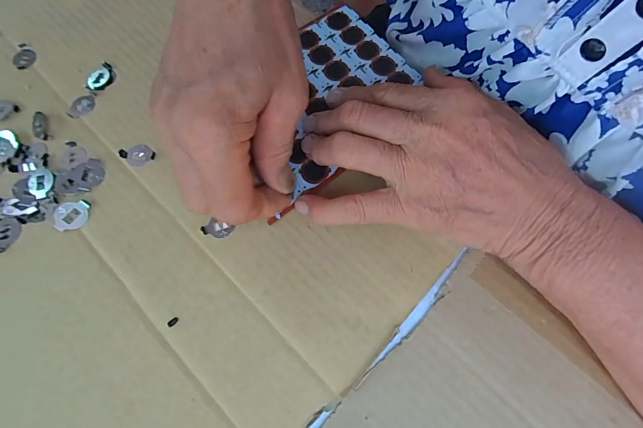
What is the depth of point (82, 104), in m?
0.256
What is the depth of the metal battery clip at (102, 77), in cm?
26.6
